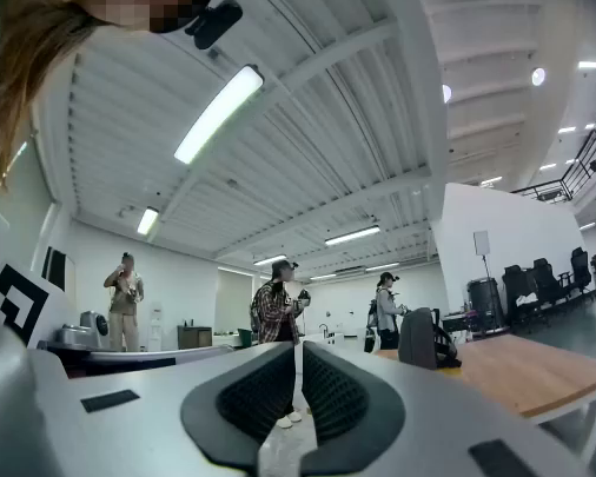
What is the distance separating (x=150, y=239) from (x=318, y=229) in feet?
12.949

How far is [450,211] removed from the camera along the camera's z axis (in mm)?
3022

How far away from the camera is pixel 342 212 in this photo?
3.430 meters

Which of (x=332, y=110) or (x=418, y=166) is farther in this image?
(x=418, y=166)

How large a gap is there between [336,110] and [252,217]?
238.8 cm

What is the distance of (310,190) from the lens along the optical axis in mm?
2843

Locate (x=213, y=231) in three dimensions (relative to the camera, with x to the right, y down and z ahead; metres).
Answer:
(-1.897, -0.177, 3.794)

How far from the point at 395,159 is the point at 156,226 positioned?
4.453m

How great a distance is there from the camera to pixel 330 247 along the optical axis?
4.720 m

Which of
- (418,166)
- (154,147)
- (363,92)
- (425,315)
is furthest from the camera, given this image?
(418,166)

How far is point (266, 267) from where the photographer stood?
4.862 m

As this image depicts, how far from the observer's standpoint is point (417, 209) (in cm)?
327.6

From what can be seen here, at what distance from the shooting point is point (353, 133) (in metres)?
1.938

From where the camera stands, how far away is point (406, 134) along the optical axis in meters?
1.890

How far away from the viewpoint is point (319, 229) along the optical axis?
157.31 inches

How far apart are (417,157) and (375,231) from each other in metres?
1.581

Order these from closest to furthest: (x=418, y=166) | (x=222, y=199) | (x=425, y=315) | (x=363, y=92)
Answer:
(x=425, y=315) < (x=363, y=92) < (x=418, y=166) < (x=222, y=199)

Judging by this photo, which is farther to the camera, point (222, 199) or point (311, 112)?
point (222, 199)

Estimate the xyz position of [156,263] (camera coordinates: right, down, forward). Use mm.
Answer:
(-3454, 550, 3621)

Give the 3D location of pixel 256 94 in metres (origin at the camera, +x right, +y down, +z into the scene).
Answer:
(-0.396, -1.386, 1.446)

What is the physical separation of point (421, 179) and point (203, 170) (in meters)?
2.994

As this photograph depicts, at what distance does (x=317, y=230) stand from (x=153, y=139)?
11.064 feet

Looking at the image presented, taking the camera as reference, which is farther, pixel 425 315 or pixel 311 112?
pixel 311 112
